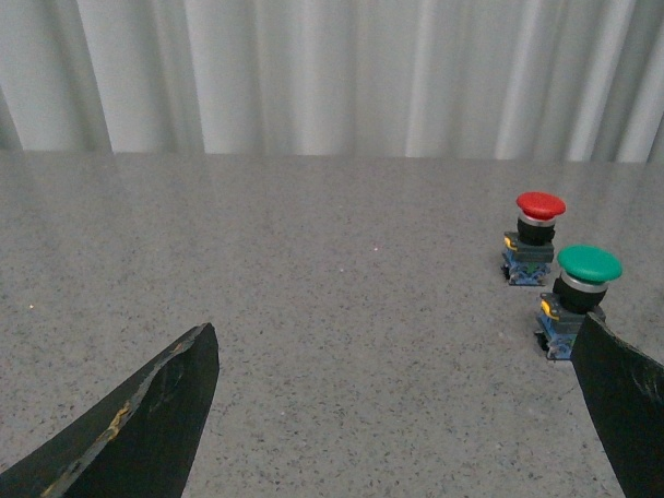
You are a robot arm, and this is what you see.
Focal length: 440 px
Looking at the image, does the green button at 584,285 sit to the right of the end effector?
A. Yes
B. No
A
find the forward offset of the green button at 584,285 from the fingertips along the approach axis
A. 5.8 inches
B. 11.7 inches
A
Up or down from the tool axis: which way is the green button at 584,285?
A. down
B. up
A
